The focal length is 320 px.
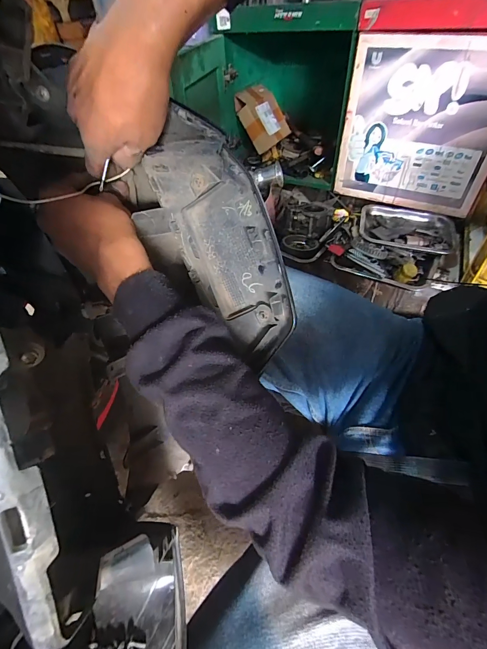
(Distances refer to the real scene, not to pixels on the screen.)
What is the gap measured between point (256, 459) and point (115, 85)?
275 millimetres

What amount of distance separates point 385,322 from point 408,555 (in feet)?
1.116

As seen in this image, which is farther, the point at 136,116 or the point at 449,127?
the point at 449,127

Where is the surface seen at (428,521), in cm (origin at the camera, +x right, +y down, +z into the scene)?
(9.5, 10.2, 16.5)

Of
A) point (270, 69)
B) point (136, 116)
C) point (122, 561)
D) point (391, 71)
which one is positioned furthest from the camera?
point (270, 69)

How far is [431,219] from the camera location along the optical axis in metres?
0.933

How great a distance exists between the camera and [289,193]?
105.3 centimetres

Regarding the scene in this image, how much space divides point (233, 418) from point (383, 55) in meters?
0.981

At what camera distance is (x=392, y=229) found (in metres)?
0.886

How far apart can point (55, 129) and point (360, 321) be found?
39.1cm

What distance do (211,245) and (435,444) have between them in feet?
1.040

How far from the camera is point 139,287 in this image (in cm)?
23.6

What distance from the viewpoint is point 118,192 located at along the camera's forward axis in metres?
0.329

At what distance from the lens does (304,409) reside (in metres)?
0.447

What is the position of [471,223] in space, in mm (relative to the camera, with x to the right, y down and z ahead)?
(688, -305, 963)

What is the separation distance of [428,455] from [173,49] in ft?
1.414

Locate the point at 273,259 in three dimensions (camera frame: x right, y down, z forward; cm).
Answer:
(2.7, -6.0, 29.1)

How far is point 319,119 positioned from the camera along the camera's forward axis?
4.269 feet

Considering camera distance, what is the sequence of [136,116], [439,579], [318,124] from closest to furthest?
[439,579] < [136,116] < [318,124]

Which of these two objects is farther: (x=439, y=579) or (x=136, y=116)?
(x=136, y=116)

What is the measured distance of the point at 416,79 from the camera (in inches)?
30.60

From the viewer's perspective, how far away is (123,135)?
25.8cm

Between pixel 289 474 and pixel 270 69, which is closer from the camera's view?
pixel 289 474
